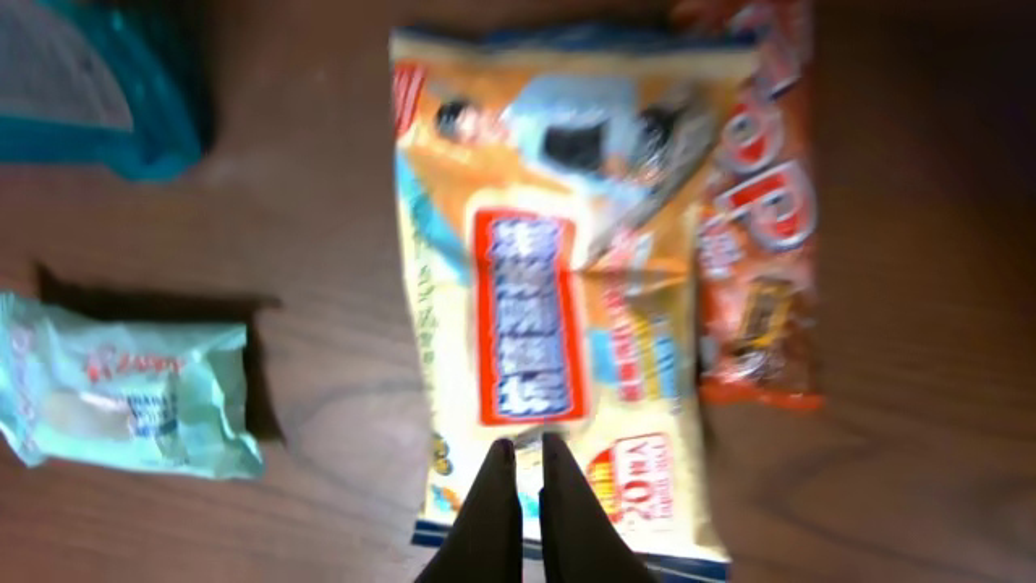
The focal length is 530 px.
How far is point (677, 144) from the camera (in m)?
0.196
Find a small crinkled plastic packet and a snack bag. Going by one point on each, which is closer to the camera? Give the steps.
Small crinkled plastic packet: pixel (120, 391), depth ≈ 21.9 cm
Snack bag: pixel (559, 120), depth ≈ 19.3 cm
Compare the depths: 19.3 < 21.9
Closer: snack bag
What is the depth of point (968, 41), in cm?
20.8
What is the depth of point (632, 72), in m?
0.197
